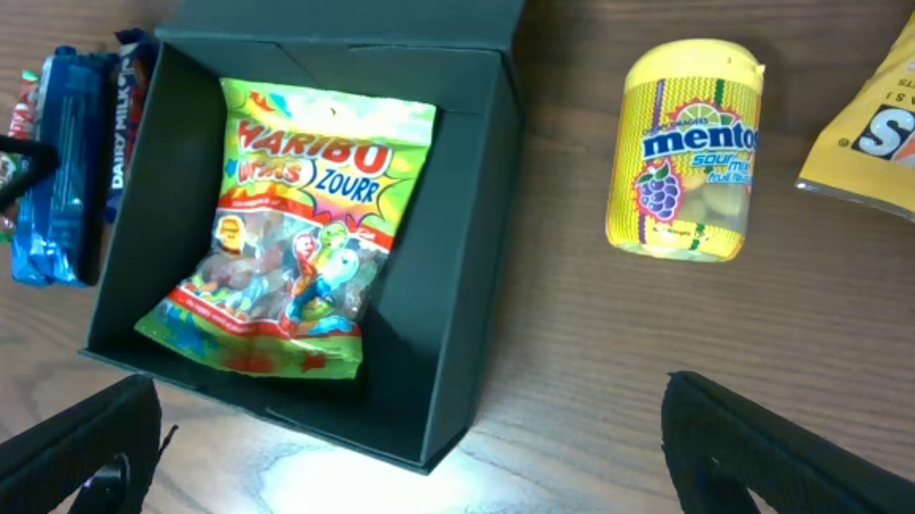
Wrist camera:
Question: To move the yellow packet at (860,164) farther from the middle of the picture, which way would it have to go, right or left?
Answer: right

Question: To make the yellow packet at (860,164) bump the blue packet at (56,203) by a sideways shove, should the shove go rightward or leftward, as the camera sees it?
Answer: leftward

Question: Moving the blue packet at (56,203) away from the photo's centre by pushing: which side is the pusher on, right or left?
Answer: right

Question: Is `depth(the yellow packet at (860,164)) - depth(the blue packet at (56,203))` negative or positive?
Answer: negative

